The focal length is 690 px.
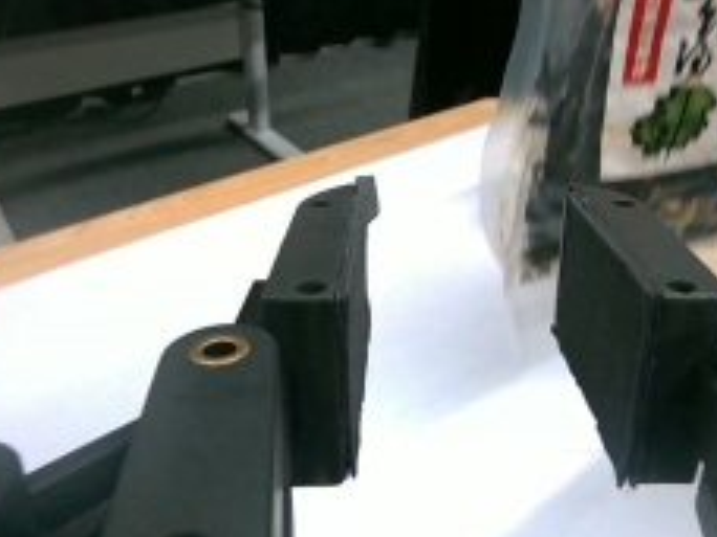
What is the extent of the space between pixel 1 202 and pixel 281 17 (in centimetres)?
120.4

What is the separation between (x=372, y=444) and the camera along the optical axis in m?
0.349

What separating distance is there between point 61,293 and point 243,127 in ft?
5.768

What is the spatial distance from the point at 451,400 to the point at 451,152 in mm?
301

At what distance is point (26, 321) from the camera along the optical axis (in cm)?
42.1

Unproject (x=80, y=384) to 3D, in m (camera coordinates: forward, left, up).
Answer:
(0.381, 0.148, -0.063)

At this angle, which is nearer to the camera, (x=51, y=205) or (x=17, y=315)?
(x=17, y=315)

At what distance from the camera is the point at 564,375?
0.390m

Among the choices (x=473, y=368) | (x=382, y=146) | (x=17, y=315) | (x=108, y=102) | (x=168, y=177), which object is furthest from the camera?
(x=108, y=102)

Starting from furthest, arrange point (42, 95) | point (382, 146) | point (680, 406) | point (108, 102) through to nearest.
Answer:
1. point (108, 102)
2. point (42, 95)
3. point (382, 146)
4. point (680, 406)

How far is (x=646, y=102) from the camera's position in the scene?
0.244 m

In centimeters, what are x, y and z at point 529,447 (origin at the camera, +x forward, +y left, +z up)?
(34.8, -9.0, -9.3)

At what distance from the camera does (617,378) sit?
0.087 metres

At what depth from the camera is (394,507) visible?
12.59 inches

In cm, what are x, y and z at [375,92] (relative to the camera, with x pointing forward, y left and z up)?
(243.3, -6.8, 62.5)

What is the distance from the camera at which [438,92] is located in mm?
1646

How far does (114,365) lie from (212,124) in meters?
1.901

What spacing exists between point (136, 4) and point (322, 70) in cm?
74.7

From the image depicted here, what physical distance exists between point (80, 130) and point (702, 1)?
215.4 centimetres

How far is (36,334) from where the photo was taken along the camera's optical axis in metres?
0.413

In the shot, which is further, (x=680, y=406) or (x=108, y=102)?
(x=108, y=102)

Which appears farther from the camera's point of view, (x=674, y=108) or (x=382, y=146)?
(x=382, y=146)

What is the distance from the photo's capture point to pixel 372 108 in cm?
233.1
